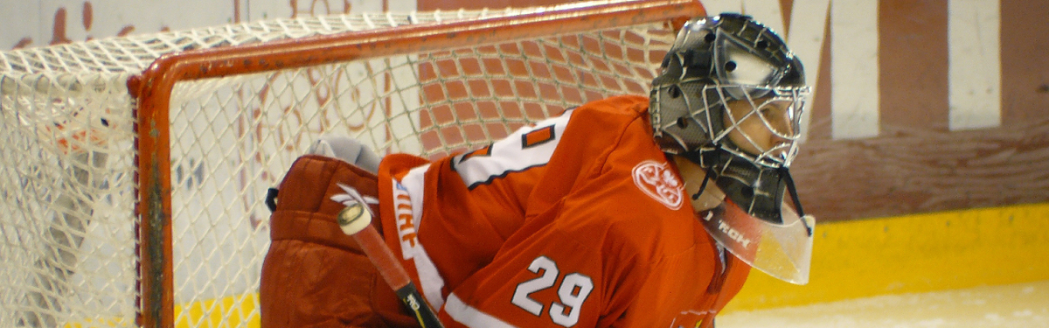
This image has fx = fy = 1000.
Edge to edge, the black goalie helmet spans 0.20 m.
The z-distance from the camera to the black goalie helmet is 1.40 m.
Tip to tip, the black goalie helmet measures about 0.39 m.
